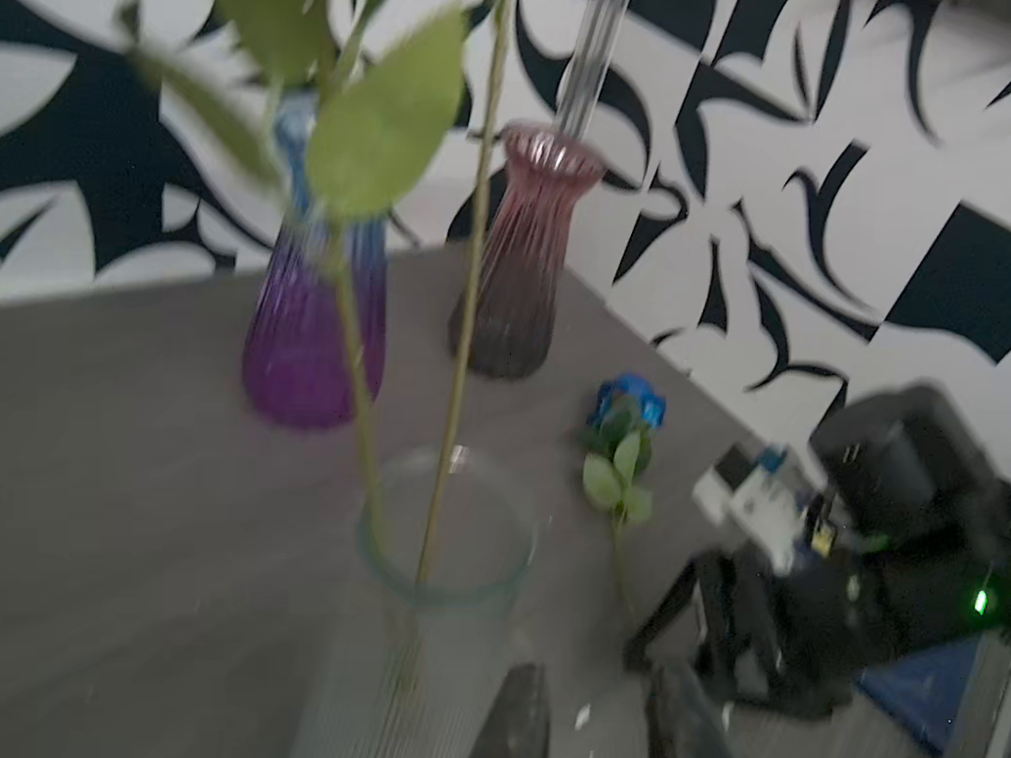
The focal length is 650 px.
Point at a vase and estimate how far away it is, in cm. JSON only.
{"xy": [553, 166], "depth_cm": 55.3}
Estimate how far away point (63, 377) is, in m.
0.48
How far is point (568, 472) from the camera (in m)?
0.58
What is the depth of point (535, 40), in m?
0.81
